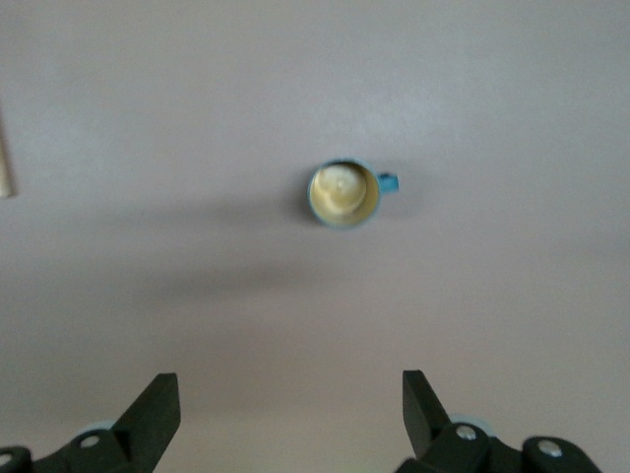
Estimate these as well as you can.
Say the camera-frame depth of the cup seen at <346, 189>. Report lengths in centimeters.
52.9

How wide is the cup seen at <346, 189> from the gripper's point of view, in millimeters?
100

